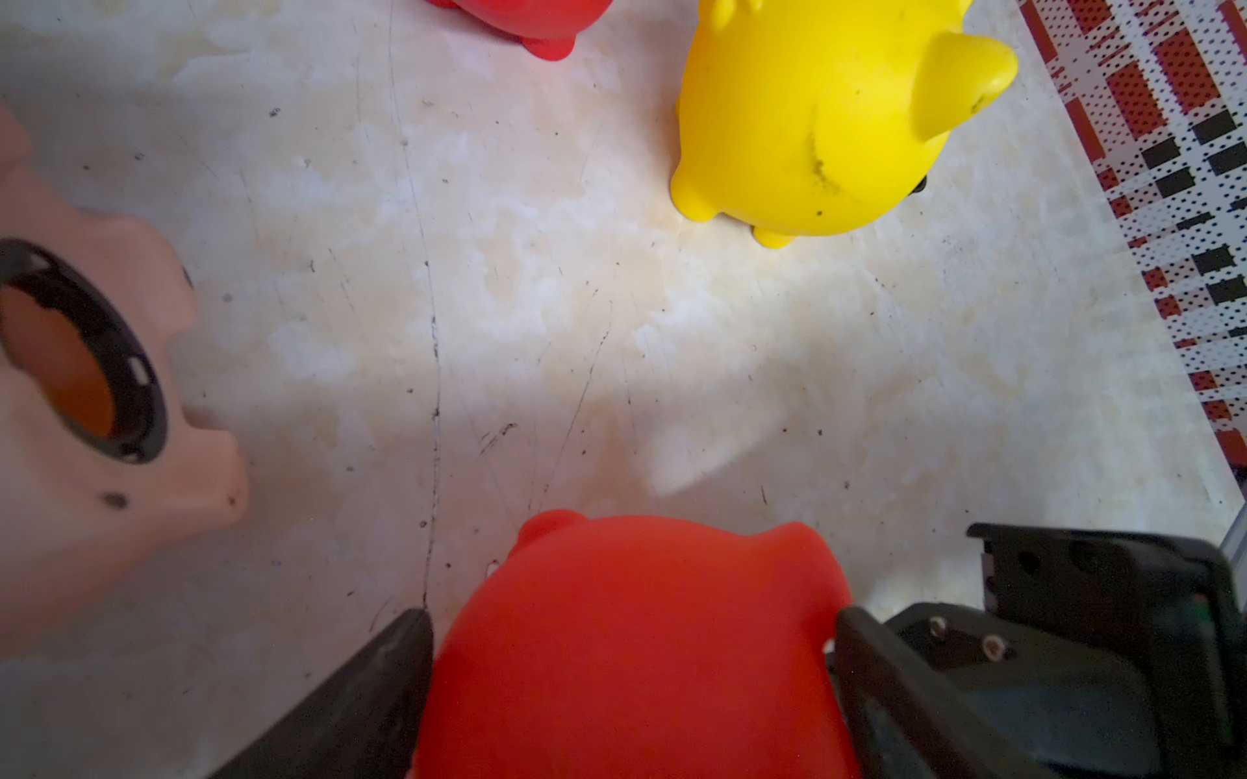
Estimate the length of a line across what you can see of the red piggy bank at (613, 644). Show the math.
True size ≈ 7.8 cm
Edge pixels: (443, 644), (823, 644)
Apparent size = 823 - 443 = 380 px
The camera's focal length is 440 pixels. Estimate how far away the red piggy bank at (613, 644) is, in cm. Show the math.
Distance from the camera = focal length · true size / apparent size = 440 · 7.8 / 380 = 9.0 cm
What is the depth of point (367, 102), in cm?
17.0
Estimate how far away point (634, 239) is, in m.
0.205
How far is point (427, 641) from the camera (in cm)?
9.1
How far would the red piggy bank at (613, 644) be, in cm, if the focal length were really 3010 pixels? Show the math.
Distance from the camera = focal length · true size / apparent size = 3010 · 7.8 / 380 = 61.8 cm
